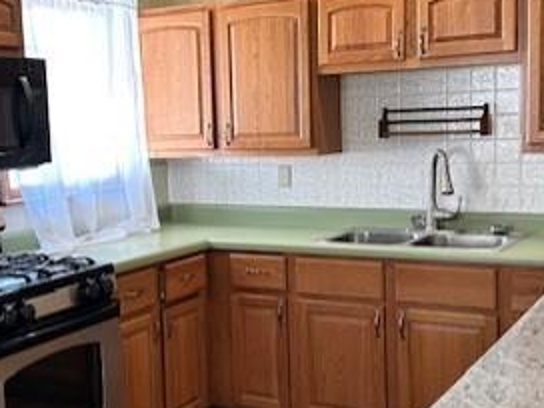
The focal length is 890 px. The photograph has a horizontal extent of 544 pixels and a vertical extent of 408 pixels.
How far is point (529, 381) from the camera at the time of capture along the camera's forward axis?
5.41ft

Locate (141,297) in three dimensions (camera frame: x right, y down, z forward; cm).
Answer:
(-53, 38, 356)

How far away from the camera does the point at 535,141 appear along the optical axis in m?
3.55

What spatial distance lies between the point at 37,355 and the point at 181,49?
1876 mm

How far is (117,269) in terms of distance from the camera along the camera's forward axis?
133 inches

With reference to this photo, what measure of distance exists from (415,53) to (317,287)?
107cm

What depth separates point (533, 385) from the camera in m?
1.62

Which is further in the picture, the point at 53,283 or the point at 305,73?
the point at 305,73

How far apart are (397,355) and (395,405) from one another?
0.21 meters

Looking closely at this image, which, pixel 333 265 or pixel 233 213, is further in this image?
pixel 233 213

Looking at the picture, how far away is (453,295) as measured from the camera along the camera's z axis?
3510mm

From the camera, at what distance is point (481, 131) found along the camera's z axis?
3.95 meters

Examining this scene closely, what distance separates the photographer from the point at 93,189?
4.01 m

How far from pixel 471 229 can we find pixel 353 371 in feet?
2.80

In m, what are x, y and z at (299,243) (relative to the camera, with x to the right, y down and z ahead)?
(0.11, 0.17, 3.83)

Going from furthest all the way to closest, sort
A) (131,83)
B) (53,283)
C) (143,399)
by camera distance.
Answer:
(131,83) > (143,399) > (53,283)

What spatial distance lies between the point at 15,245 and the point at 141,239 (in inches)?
24.2

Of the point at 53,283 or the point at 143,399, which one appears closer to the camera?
the point at 53,283

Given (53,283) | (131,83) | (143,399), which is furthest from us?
(131,83)

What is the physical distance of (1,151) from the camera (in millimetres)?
3133

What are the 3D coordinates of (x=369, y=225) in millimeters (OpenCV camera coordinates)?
(457, 100, 4246)

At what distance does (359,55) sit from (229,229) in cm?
111

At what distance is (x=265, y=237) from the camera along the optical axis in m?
4.04
